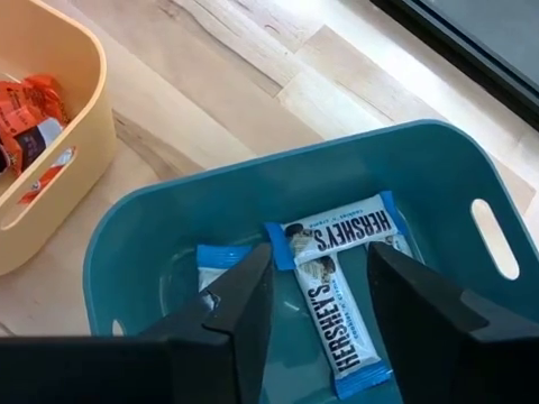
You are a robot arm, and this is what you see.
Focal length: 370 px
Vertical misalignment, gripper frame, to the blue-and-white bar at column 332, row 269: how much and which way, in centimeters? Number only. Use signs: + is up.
-6.6

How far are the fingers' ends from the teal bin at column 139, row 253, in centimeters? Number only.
11.5

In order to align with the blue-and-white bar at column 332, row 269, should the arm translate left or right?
right

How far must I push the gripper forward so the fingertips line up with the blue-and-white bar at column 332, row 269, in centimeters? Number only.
10.4

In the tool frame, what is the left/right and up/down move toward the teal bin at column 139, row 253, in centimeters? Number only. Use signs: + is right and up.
-8.8, -3.3

